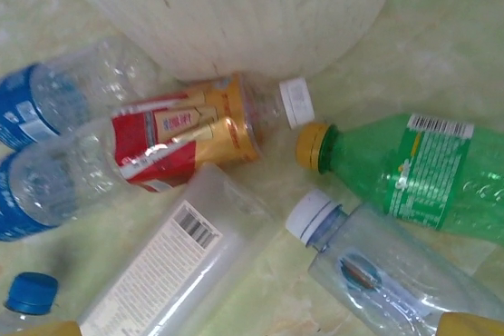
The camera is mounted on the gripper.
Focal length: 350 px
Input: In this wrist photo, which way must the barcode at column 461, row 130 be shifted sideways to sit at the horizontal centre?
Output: left
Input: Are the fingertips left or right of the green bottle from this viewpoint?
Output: left
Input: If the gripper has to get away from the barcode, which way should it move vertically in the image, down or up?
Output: down
